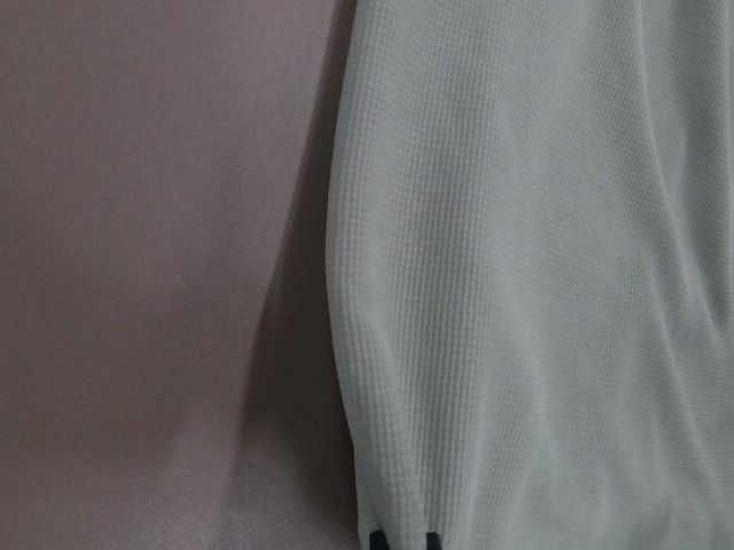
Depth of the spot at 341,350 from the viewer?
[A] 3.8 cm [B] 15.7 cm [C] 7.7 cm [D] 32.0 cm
[B] 15.7 cm
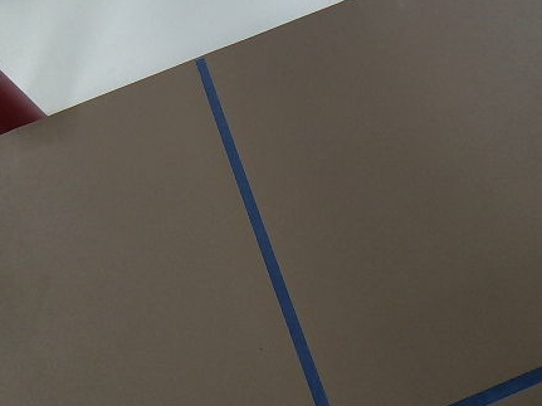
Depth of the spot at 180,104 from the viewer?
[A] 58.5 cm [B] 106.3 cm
[A] 58.5 cm
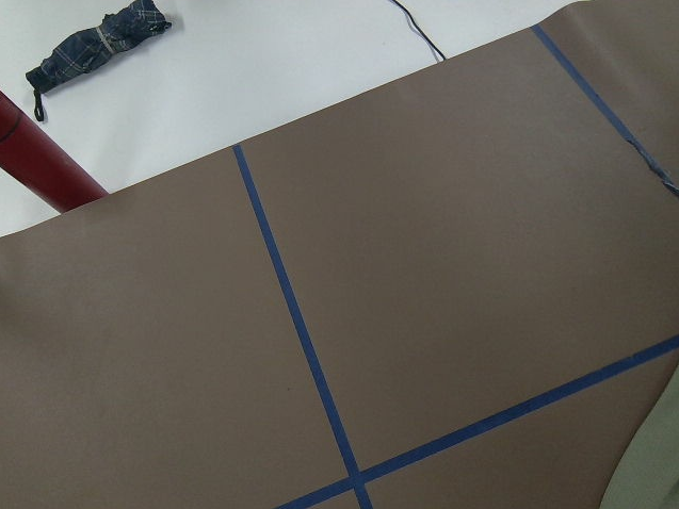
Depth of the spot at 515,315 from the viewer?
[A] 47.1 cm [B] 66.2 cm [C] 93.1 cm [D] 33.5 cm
[A] 47.1 cm
